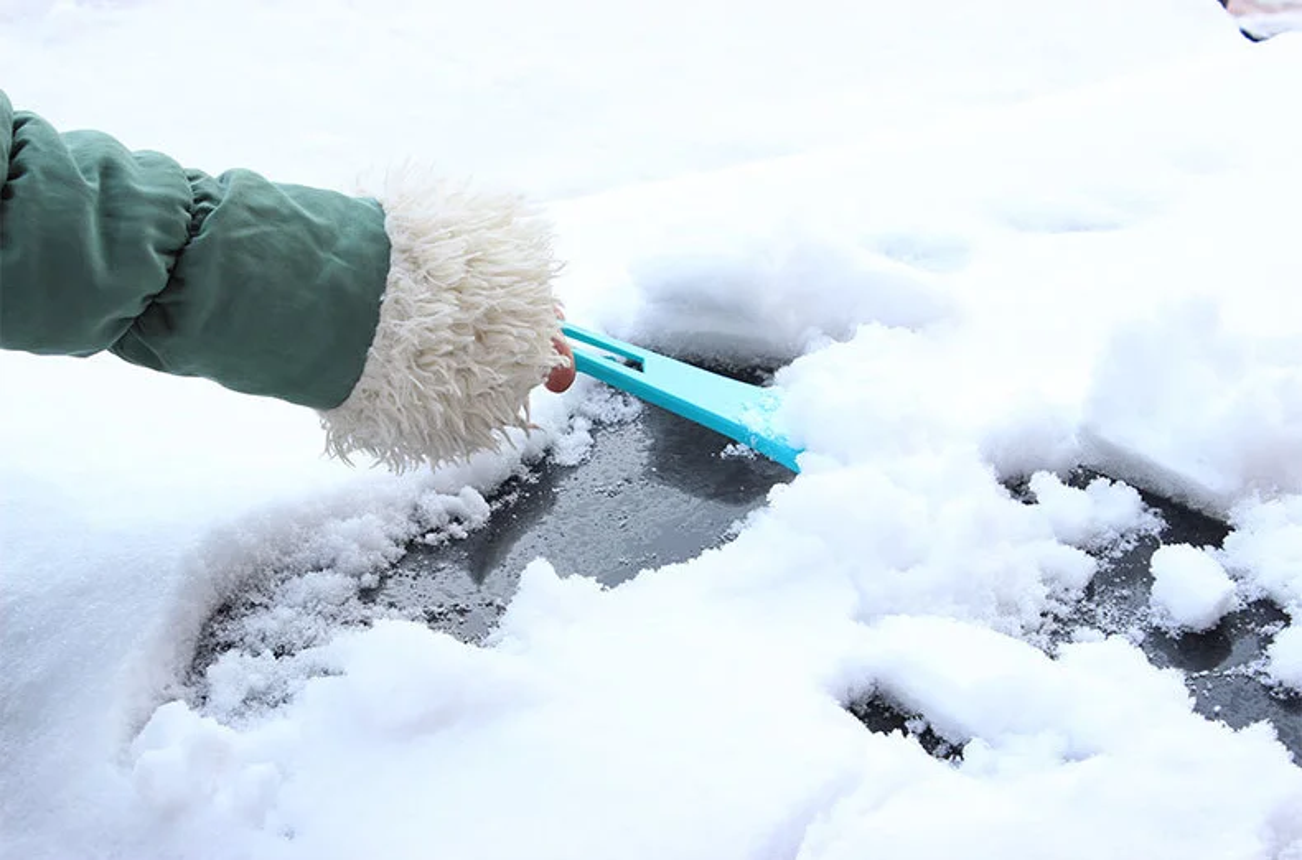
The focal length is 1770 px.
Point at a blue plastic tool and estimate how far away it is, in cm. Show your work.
Position in the image: (686, 391)
Edges: (566, 335), (800, 448)
Span in pixels = √((800 - 566)² + (448 - 335)²) = 260 px
Actual span ≈ 16.5 cm
Distance = focal length × actual span / span in pixels = 1770 × 16.5 / 260 = 112.3 cm
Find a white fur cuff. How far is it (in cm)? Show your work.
Position in the image: (452, 330)
Edges: (402, 468), (498, 198)
Span in pixels = √((498 - 402)² + (468 - 198)²) = 287 px
Actual span ≈ 15.5 cm
Distance = focal length × actual span / span in pixels = 1770 × 15.5 / 287 = 95.6 cm
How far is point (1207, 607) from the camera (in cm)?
95.9
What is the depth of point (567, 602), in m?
0.95
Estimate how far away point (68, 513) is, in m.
1.01
